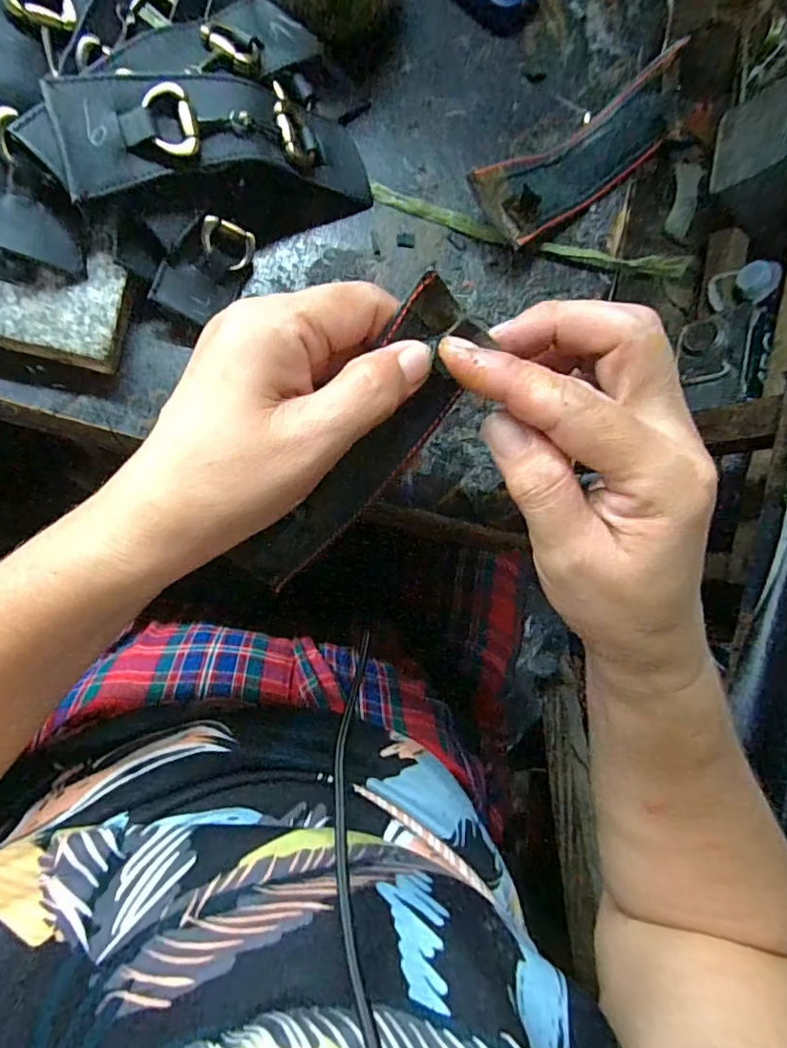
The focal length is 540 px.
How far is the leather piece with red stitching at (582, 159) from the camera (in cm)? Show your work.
Endpoints: (467, 180), (688, 40)
Real span ≈ 12.9 cm
Apparent span = sqrt((688 - 467)^2 + (180 - 40)^2) = 262 px
Distance from the camera = focal length * real span / apparent span = 540 * 12.9 / 262 = 26.6 cm
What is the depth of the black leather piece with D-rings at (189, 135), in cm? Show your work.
Endpoints: (10, 135), (355, 144)
Real span ≈ 13.9 cm
Apparent span = sqrt((355 - 10)^2 + (144 - 135)^2) = 345 px
Distance from the camera = focal length * real span / apparent span = 540 * 13.9 / 345 = 21.8 cm
